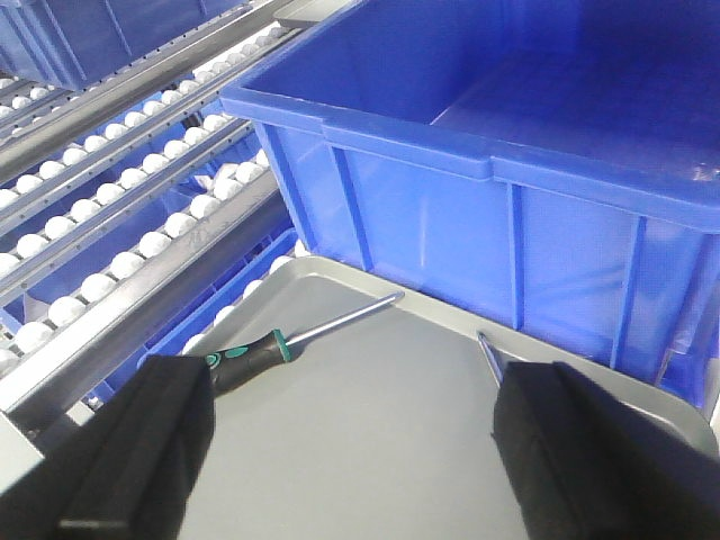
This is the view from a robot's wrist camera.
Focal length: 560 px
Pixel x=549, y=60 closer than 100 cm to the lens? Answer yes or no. yes
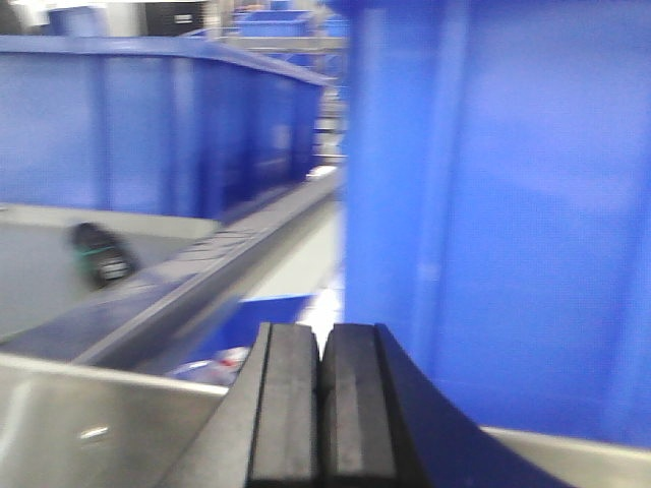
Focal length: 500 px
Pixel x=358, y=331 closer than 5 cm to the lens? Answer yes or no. no
